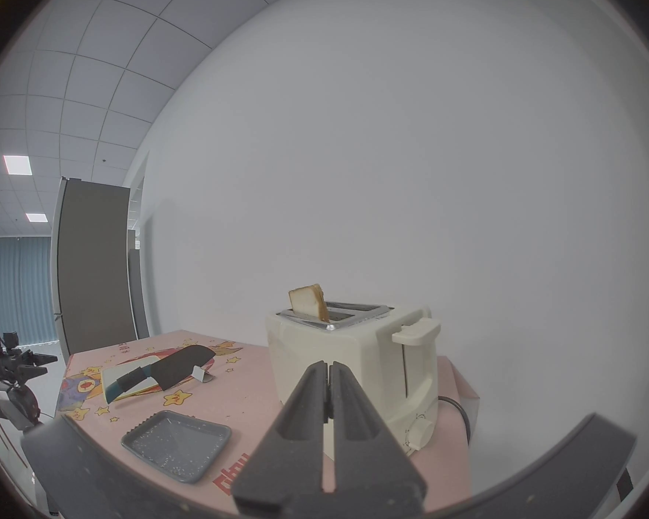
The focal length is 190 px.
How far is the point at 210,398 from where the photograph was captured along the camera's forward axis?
0.914ft

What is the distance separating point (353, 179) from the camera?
1.424 feet

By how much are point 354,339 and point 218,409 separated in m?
0.307

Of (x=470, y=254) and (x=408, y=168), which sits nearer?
(x=470, y=254)

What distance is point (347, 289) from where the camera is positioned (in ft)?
1.430

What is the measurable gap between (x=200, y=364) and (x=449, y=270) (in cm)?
59.5

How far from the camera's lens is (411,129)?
0.367 m

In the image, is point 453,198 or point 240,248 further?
point 240,248

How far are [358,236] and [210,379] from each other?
47.0cm

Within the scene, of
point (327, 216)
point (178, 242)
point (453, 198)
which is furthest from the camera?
point (178, 242)

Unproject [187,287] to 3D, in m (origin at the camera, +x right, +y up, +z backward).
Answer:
(-0.654, -0.130, -0.799)

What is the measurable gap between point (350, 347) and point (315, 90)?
0.690 meters

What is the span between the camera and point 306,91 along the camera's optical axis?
1.631ft

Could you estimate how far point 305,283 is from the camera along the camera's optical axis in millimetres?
490

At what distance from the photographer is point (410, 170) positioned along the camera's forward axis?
0.373 m

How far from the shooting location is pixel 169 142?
1070 millimetres

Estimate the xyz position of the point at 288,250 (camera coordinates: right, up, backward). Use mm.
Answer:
(-98, 24, -517)

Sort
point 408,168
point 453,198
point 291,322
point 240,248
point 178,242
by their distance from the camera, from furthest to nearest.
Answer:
point 178,242, point 240,248, point 408,168, point 453,198, point 291,322

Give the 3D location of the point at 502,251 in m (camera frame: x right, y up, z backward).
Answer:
(0.338, 0.019, -0.282)

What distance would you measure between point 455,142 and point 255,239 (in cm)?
58.7

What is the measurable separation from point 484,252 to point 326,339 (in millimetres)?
350

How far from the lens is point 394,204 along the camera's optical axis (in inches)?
15.33

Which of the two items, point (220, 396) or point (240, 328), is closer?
point (220, 396)
